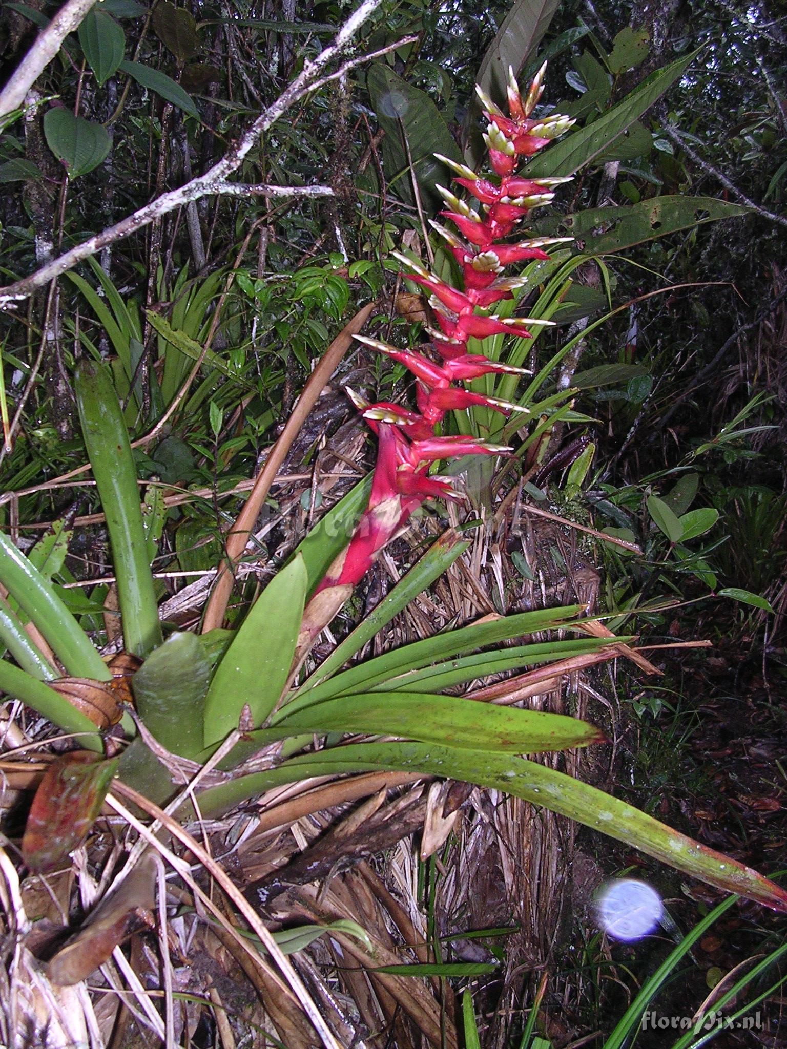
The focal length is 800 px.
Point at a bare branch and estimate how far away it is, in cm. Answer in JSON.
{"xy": [272, 190], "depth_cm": 95.4}
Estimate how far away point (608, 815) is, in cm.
80.3
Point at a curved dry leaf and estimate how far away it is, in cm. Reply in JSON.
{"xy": [108, 926], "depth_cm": 77.4}
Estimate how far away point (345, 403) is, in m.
1.312
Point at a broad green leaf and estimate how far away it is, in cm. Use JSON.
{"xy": [446, 723], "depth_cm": 85.2}
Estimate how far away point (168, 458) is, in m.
1.291
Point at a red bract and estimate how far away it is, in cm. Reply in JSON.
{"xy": [451, 340], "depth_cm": 88.9}
